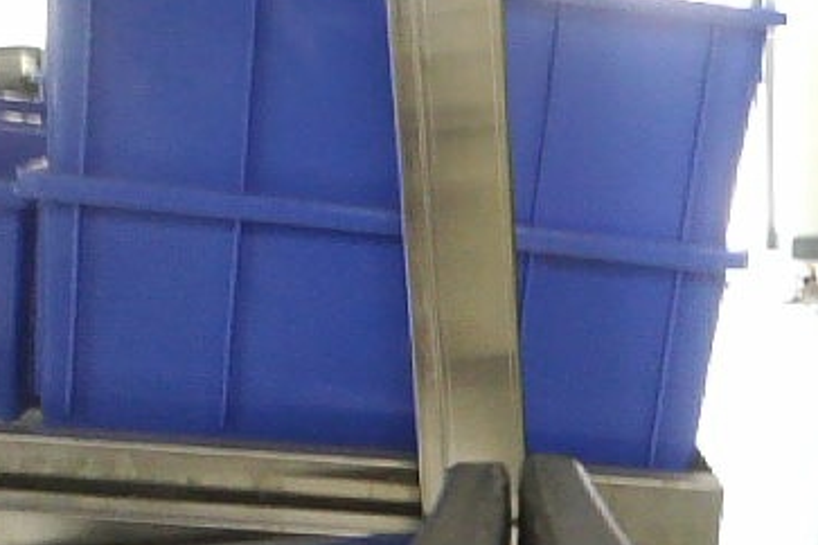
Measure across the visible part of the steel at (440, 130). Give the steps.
Actual size ≈ 6.0 cm
Endpoints: (400, 133), (506, 127)
Size in pixels = sqrt((506 - 400)^2 + (133 - 127)^2) = 106 px
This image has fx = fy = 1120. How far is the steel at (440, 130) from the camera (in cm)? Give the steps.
Distance from the camera = focal length * actual size / size in pixels = 1120 * 6.0 / 106 = 63.4 cm
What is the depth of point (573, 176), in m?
0.737
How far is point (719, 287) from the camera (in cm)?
74.3
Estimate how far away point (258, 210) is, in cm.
71.1
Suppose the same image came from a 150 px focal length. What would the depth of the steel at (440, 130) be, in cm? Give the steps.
Distance from the camera = focal length * actual size / size in pixels = 150 * 6.0 / 106 = 8.5 cm
